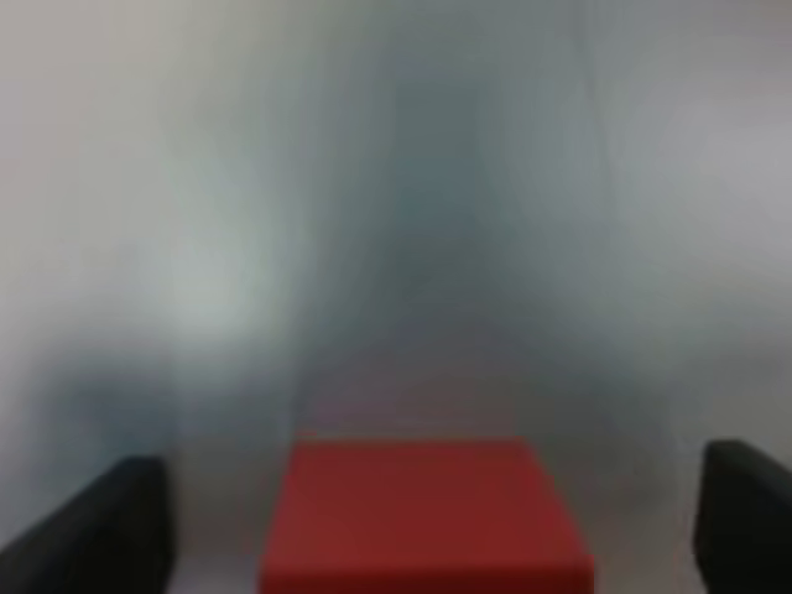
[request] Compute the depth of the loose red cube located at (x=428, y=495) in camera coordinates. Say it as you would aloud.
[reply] ten centimetres
